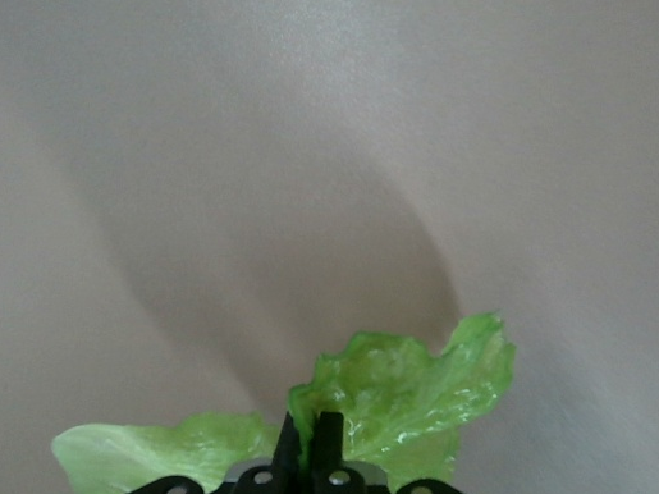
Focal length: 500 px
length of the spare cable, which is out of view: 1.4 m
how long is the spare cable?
the spare cable is 1.4 m long.
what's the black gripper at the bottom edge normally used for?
it's used for grabbing and holding things.
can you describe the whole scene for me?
a black gripper at the bottom of the picture is holding some bright green, wet-looking lettuce. the lettuce sticks out to both sides of the jaws. behind it is a plain greyish-beige surface with a soft shadow on it.
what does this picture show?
it shows lettuce held in a black gripper in front of a plain greyish-beige surface.
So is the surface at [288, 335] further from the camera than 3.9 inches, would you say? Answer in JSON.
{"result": true}
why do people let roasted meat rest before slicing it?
resting helps the meat hold on to its juices when it's cut.
